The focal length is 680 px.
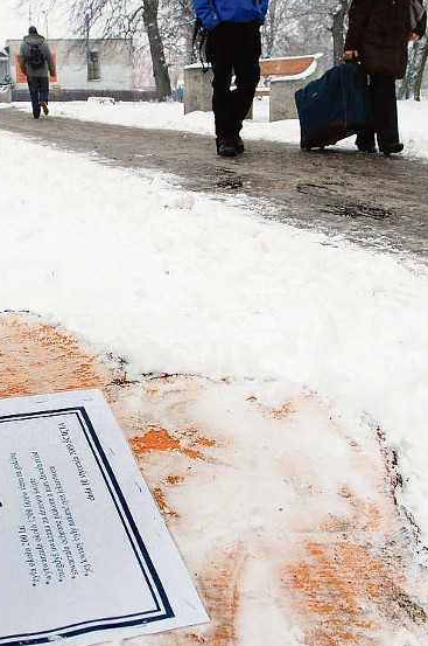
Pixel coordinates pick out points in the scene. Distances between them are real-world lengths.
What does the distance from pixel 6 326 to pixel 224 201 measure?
2.01 m

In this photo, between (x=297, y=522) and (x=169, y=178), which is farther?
(x=169, y=178)

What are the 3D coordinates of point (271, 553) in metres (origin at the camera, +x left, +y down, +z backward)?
(-0.11, 0.46, -1.35)

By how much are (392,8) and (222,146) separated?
1.69 metres

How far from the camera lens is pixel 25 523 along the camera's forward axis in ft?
4.49

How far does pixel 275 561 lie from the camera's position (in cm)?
133

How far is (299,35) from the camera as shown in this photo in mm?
54365

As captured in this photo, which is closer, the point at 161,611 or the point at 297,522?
the point at 161,611

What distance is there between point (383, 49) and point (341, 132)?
72 centimetres

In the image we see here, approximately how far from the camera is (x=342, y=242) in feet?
10.2

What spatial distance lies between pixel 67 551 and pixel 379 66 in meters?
5.20

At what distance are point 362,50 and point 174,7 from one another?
20443mm

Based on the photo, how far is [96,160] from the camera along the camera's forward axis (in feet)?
19.6

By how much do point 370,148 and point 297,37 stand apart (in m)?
52.7

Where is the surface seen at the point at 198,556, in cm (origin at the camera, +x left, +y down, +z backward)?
(3, 47, -134)

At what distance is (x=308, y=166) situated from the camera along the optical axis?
17.7 ft

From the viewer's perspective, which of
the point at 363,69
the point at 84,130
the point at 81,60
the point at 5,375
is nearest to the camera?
the point at 5,375

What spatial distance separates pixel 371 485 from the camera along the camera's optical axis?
1.54 metres

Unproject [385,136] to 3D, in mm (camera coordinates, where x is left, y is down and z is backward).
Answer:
(-1427, -1561, -5900)

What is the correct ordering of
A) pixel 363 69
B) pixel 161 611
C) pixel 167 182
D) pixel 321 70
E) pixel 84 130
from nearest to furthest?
pixel 161 611
pixel 167 182
pixel 363 69
pixel 84 130
pixel 321 70

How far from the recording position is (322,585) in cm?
128

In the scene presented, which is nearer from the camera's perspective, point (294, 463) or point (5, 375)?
point (294, 463)

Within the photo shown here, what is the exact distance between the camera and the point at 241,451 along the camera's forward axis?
1.65 m
